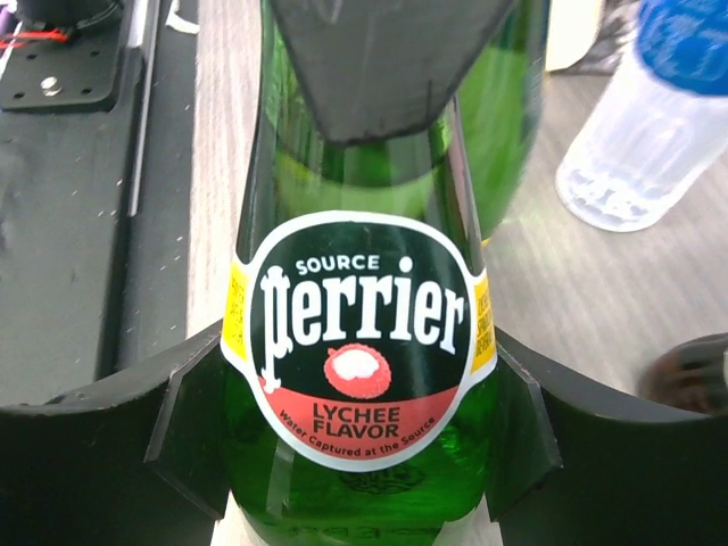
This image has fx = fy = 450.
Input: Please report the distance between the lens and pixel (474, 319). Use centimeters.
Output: 8.6 centimeters
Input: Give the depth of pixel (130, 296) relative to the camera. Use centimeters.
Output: 23.5 centimeters
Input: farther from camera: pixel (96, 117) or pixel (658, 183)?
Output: Pixel (96, 117)
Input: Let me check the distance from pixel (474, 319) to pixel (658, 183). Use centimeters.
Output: 19.2 centimeters
